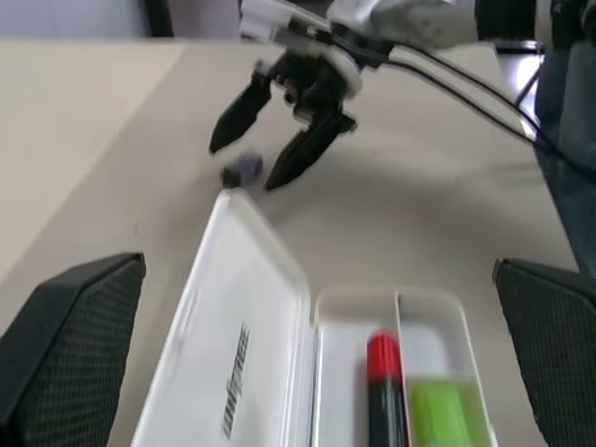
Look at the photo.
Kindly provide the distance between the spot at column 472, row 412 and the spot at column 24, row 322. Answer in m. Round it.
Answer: 0.23 m
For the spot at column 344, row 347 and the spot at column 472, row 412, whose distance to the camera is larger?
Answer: The spot at column 344, row 347
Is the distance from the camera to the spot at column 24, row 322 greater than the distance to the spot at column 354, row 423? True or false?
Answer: False
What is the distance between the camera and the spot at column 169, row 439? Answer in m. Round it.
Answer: 0.17 m
